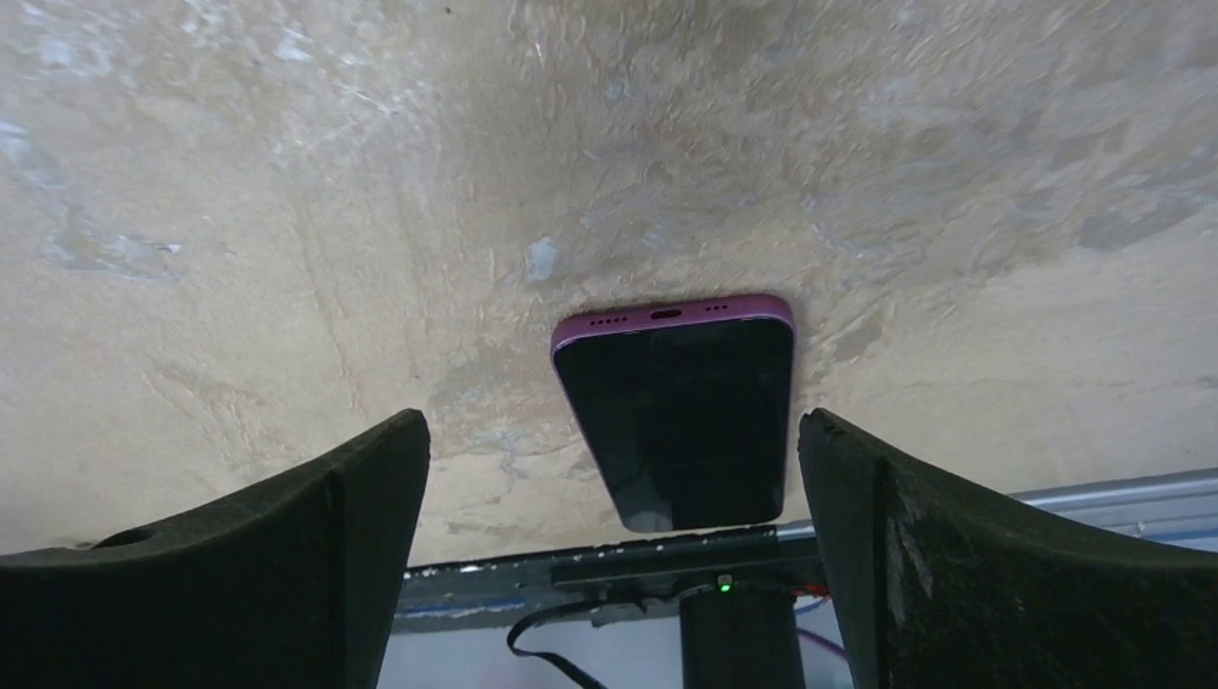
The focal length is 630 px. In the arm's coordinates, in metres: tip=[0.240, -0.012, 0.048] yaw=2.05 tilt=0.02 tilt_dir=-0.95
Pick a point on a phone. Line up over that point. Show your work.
Phone: pixel (674, 369)
Spot straight below the gripper: (617, 300)
Error right in the picture: about 0.017 m
Error up in the picture: about -0.024 m
Picture right, in the arm's axes = (cos(yaw), sin(yaw)) = (cos(2.05), sin(2.05)) = (-0.461, 0.887)
Picture up, in the arm's axes = (-sin(yaw), cos(yaw)) = (-0.887, -0.461)
Move = error right * picture right + error up * picture up = 0.017 * (-0.461, 0.887) + (-0.024) * (-0.887, -0.461) = (0.013, 0.026) m
Goal = tip + move = (0.240, -0.012) + (0.013, 0.026) = (0.253, 0.014) m
Distance to move = sqrt(0.013^2 + 0.026^2) = 0.029 m
Lined up to begin with (within 0.02 m)? 0.029 >= 0.02, so no
